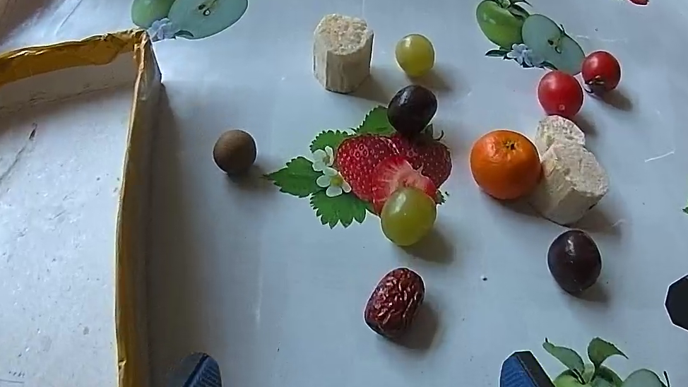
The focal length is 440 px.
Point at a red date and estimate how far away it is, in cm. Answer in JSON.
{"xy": [395, 302], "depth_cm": 16.8}
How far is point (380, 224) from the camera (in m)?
0.204
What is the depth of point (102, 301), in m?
0.169
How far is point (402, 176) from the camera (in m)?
0.218
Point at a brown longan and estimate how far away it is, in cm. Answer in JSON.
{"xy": [234, 152], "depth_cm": 19.7}
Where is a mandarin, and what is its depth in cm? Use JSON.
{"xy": [506, 164], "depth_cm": 19.7}
